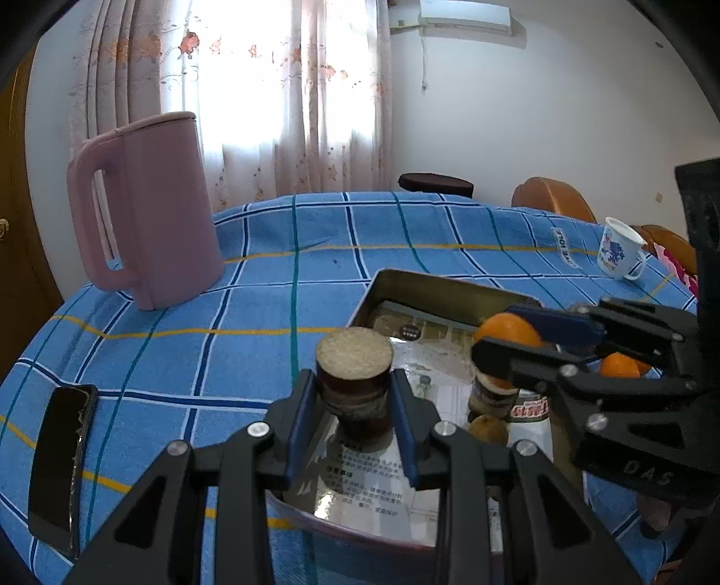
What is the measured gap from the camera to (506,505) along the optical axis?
0.176 feet

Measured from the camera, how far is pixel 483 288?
0.691 feet

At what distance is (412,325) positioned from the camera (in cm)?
23.7

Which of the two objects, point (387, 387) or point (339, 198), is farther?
point (339, 198)

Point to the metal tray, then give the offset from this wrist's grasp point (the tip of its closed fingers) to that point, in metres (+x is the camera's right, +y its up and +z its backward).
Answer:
(431,283), offset (0.068, 0.056, -0.096)

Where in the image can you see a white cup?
[619,254]

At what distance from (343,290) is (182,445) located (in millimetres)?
233

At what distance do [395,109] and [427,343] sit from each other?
101.62 inches

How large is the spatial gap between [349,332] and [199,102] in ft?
3.378

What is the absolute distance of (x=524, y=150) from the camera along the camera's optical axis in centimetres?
176.5

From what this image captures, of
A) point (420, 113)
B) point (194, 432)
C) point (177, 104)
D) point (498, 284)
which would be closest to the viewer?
point (194, 432)

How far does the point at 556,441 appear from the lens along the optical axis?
134 millimetres

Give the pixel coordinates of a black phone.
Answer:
[60,459]

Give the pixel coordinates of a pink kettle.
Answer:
[143,207]

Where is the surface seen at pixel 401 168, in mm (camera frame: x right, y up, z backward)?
(462, 1307, -2310)

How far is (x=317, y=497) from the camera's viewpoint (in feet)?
0.395

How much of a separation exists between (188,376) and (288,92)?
1.346 meters

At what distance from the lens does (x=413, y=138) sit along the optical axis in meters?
2.126

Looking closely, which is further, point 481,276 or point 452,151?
point 452,151

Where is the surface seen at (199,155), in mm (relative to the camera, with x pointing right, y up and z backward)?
(-176, 175, -245)

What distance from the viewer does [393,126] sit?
6.853 ft
